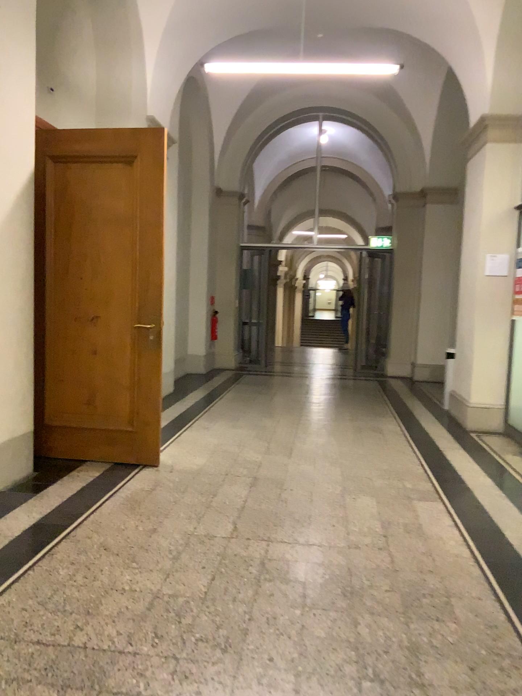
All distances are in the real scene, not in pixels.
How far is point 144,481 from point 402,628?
2021mm

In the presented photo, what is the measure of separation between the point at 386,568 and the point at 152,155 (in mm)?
2995

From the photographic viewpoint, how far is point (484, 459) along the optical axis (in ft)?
14.4

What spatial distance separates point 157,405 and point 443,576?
2.30 meters

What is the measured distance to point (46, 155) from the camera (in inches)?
163

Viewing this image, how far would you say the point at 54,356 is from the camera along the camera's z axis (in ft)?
13.8

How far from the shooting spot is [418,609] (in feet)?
7.52

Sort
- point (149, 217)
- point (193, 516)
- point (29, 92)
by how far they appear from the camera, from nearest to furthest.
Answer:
point (193, 516)
point (29, 92)
point (149, 217)

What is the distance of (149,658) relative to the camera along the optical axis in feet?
6.30

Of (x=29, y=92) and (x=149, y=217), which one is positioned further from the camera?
(x=149, y=217)

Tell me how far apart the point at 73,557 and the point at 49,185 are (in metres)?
2.69

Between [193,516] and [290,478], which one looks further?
[290,478]

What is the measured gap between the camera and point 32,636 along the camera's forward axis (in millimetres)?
2010

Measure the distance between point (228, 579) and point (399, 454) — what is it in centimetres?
240

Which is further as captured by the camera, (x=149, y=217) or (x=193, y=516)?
(x=149, y=217)

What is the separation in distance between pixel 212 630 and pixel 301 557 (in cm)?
71

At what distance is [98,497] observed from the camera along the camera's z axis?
11.0ft

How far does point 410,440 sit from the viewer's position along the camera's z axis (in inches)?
195

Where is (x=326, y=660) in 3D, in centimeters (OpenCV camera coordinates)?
(22, 108, 195)

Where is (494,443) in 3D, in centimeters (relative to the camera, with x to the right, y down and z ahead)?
(197, 86, 484)

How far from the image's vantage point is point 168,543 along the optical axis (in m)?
2.80

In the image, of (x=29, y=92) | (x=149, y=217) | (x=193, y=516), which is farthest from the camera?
(x=149, y=217)

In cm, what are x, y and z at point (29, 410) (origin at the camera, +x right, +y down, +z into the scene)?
(-154, 47, 388)
